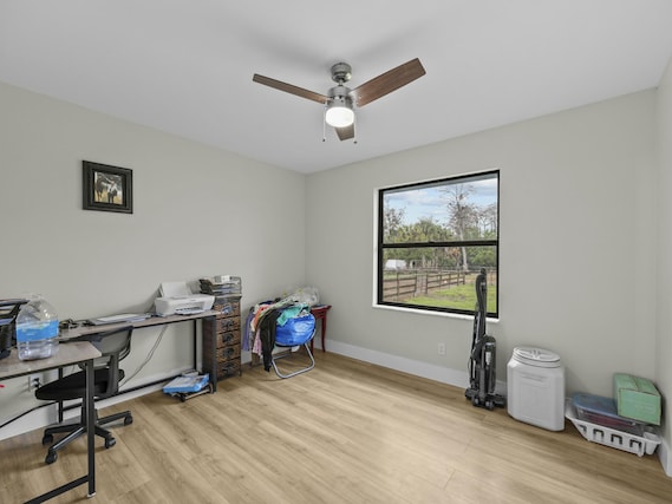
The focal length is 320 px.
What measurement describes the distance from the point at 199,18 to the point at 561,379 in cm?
337

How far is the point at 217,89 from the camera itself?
2.36 metres

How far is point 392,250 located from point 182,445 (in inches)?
112

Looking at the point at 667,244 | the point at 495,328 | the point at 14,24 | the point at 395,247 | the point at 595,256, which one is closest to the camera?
the point at 14,24

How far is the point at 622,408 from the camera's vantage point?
2165 mm

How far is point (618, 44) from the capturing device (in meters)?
1.84

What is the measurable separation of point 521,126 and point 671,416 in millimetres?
2354

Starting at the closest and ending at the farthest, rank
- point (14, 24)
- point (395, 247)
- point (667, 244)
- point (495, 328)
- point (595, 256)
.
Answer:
point (14, 24), point (667, 244), point (595, 256), point (495, 328), point (395, 247)

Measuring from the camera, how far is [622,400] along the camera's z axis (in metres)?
2.17

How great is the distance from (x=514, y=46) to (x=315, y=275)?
338 cm

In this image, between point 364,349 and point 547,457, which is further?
point 364,349

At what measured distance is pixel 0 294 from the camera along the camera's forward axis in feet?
7.48

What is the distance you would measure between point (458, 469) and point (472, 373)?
3.41 feet

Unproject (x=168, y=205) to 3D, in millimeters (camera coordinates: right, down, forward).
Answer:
(-1708, -469, 3219)

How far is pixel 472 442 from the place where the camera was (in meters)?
2.30

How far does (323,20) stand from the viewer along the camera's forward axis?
1677 mm

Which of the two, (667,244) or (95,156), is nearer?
(667,244)

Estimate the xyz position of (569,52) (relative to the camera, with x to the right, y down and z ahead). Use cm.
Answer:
(140, -120, 192)

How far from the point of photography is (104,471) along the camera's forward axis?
1.95m

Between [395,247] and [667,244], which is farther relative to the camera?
[395,247]

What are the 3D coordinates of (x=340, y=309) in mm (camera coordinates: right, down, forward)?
(64, 778, 4274)

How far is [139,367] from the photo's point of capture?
3008mm

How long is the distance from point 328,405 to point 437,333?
137 centimetres
